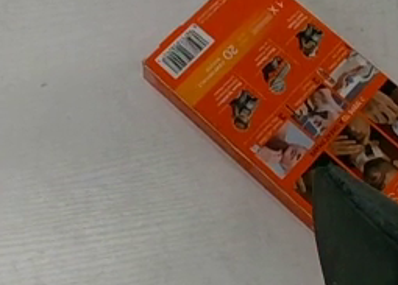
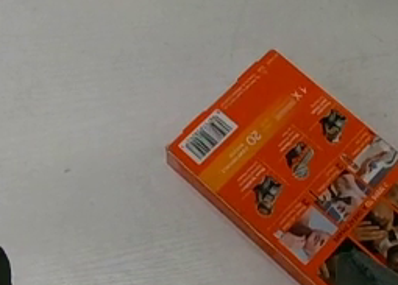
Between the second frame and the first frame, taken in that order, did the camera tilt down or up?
down
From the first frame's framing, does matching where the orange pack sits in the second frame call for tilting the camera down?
no
